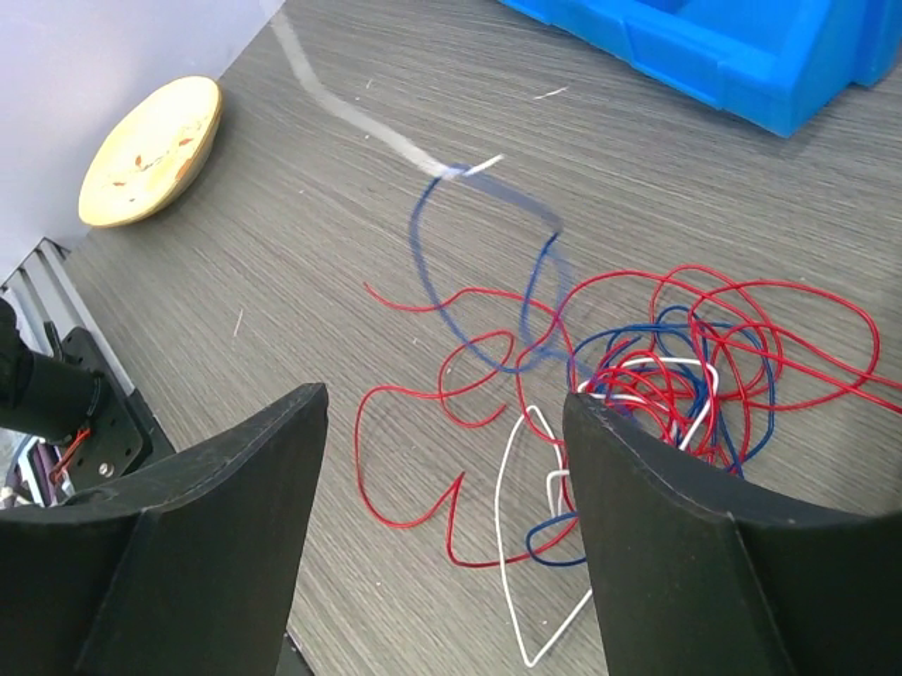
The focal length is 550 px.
Input: Hey, is the blue bin located at column 768, row 62 within 40 cm of your fingertips right now?
Output: yes
